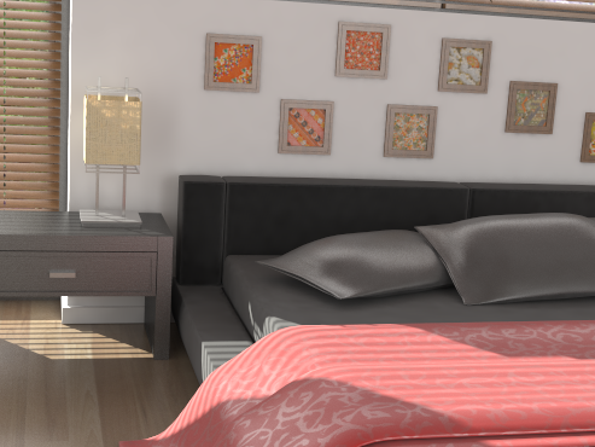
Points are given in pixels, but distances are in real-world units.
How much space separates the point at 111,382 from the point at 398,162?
143cm

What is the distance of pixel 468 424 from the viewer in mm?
2209

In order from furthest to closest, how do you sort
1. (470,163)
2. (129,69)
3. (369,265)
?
(470,163), (129,69), (369,265)

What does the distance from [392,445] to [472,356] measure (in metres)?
0.64

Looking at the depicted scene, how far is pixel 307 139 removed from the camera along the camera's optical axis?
13.1 ft

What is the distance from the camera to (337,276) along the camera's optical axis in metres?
3.29

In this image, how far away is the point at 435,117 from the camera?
4.09 metres

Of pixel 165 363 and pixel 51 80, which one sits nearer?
pixel 165 363

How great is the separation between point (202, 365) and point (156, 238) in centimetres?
56

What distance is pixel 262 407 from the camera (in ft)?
8.10

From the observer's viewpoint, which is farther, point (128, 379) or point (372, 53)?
point (372, 53)

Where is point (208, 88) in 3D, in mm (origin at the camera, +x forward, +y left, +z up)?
(3879, 320, 484)

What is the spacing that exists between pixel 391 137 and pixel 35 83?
1.34 m

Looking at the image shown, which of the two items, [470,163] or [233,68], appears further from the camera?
[470,163]

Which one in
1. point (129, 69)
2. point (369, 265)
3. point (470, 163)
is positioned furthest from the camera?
point (470, 163)

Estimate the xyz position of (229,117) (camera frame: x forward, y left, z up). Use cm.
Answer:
(393, 25, 38)

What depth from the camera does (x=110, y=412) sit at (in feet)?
10.2

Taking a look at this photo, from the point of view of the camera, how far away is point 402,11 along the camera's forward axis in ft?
13.1

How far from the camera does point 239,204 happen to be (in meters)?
3.81

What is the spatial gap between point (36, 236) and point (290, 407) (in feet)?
4.47

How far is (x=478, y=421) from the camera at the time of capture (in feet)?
7.30

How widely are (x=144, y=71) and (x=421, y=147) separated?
1.09 meters

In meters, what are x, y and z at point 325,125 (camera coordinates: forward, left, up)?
(4.00, -0.10, 0.37)
